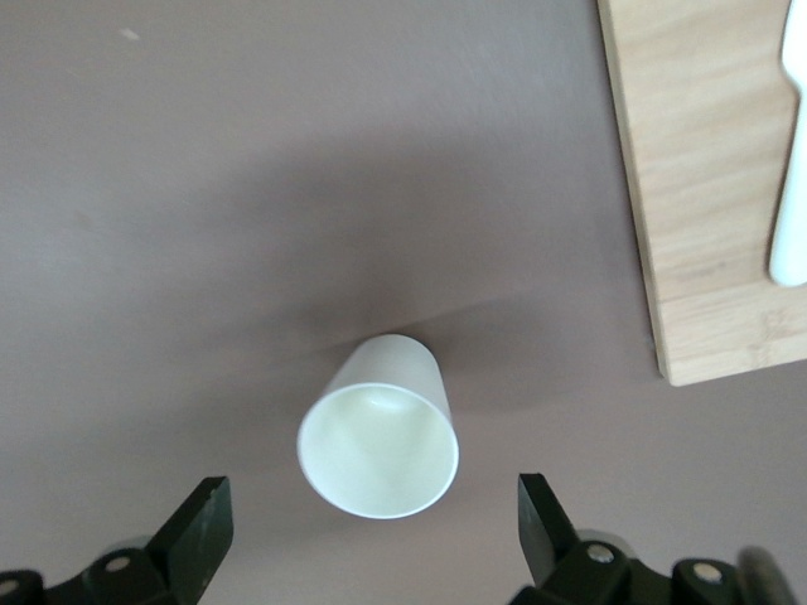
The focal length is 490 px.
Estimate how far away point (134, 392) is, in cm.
32.4
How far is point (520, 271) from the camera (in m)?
0.279
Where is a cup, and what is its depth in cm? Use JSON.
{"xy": [376, 440], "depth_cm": 28.7}
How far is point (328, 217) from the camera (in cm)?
27.6
